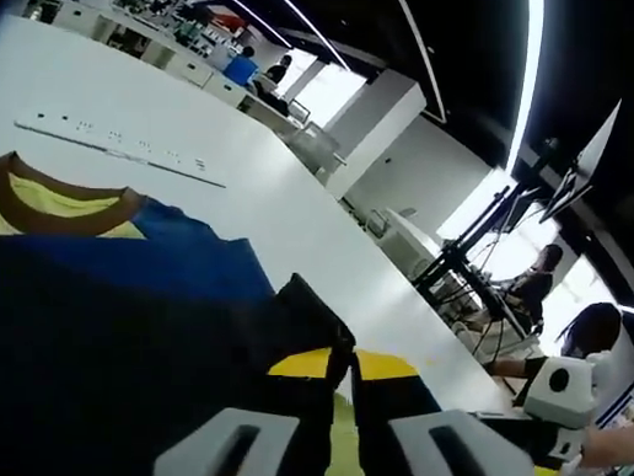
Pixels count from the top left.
From the camera, how far is the surface at (536, 153)?
A: 5 ft
B: 8 ft
B: 8 ft
From the camera, how far is the surface at (403, 126)?
A: 14 ft
B: 4 ft
C: 26 ft
D: 7 ft
A: 14 ft
From the camera, how far is the surface at (202, 51)?
A: 13 ft
B: 22 ft
A: 13 ft
